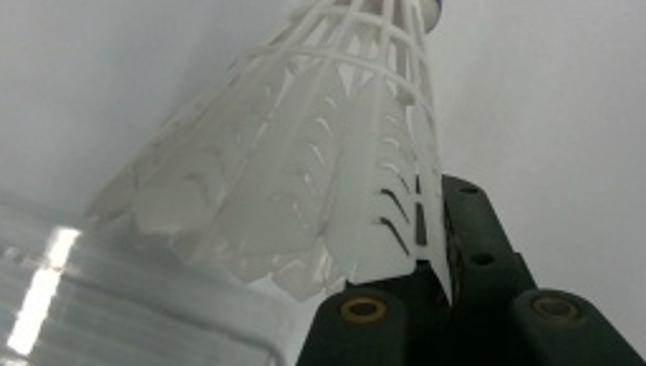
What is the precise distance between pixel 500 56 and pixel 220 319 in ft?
0.55

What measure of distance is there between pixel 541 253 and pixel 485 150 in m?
0.05

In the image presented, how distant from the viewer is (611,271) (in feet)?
0.79

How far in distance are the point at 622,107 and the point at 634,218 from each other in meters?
0.05

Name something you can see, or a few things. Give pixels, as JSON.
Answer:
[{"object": "white plastic shuttlecock", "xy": [321, 140]}]

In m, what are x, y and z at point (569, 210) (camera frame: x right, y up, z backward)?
(0.113, -0.013, -0.242)

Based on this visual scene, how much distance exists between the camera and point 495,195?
0.791 feet

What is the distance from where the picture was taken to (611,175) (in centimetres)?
24.3

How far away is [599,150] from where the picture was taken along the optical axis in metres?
0.24

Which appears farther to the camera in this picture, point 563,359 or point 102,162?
point 102,162

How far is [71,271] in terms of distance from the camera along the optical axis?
0.772 feet

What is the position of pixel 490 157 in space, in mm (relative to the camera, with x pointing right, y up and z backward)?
(76, 11, -242)

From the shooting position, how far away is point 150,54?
23.9 centimetres

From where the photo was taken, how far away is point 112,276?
235 mm

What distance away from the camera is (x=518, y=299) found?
7.4cm

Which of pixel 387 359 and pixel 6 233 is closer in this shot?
pixel 387 359

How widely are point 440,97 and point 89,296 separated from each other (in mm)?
171

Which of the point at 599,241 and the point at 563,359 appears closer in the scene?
the point at 563,359
